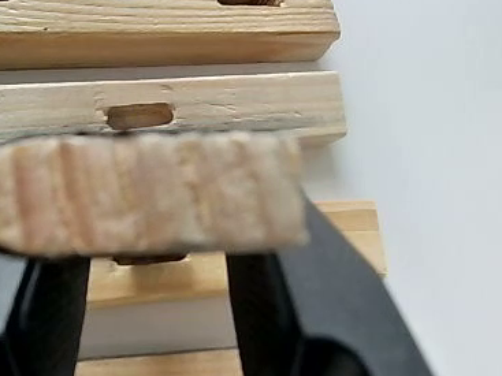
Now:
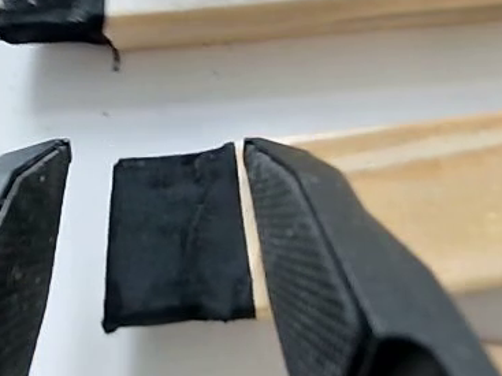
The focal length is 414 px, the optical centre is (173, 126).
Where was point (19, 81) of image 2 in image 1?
out of view
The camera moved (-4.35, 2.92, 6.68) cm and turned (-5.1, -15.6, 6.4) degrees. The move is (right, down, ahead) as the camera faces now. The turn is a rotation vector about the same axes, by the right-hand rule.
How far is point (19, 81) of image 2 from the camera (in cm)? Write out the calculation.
Same point in image 1: out of view, so can't triangulate
Estimated depth ≈ 12.3 cm
